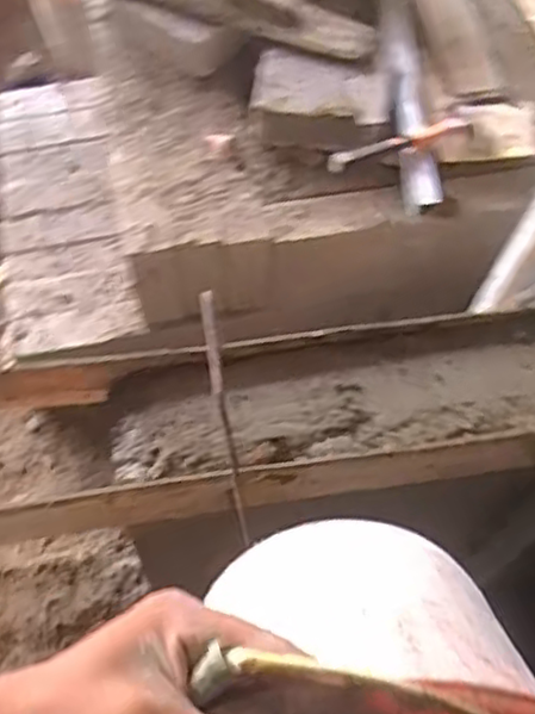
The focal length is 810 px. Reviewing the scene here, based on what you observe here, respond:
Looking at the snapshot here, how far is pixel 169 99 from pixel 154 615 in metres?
1.183

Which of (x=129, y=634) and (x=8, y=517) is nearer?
(x=129, y=634)

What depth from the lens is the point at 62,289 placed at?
4.708ft

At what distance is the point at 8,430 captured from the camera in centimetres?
150.3

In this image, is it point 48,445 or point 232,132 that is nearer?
point 232,132

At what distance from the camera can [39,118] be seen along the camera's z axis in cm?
161.4

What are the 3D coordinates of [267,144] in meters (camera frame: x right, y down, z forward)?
(0.000, -0.330, 1.321)

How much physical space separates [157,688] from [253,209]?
1.051m

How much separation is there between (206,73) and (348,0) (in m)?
0.352

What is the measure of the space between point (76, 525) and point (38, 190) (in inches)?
36.31

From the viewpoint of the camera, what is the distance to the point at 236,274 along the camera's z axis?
1.328 metres

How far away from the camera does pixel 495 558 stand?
1093 millimetres

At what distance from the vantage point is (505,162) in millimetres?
1311

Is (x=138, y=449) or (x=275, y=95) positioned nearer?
(x=138, y=449)

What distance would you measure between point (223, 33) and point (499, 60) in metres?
0.493

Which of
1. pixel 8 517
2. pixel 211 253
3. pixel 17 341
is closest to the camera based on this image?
pixel 8 517

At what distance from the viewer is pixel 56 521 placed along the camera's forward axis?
0.753 m

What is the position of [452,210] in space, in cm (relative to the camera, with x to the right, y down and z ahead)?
(28.3, -22.2, 128.0)

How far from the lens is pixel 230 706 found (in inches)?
11.53

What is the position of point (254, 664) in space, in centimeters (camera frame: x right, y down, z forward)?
(-0.5, 11.3, 29.0)

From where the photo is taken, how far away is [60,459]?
147.4 cm

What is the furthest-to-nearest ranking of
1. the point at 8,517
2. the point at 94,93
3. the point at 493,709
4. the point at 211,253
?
1. the point at 94,93
2. the point at 211,253
3. the point at 8,517
4. the point at 493,709

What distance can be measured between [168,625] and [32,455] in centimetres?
123.9
